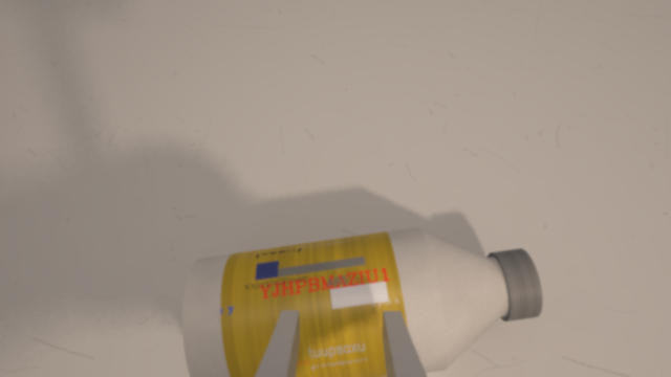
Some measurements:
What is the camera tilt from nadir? approx. 23 deg
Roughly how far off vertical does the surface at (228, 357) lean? approx. 58 deg
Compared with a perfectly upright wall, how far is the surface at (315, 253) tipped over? approx. 49 deg
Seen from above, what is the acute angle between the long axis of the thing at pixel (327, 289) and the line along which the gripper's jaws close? approx. 7 deg
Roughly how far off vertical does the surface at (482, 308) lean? approx. 46 deg
